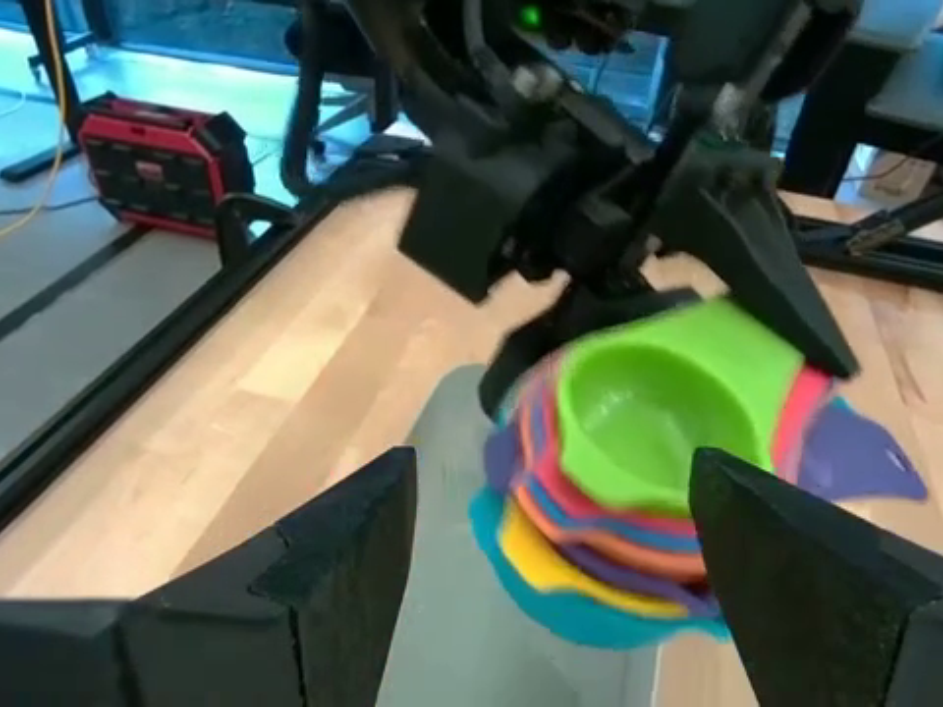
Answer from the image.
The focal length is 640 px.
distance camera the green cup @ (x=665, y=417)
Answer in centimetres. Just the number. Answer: 17.6
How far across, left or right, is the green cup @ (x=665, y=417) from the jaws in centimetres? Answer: right by 3.7
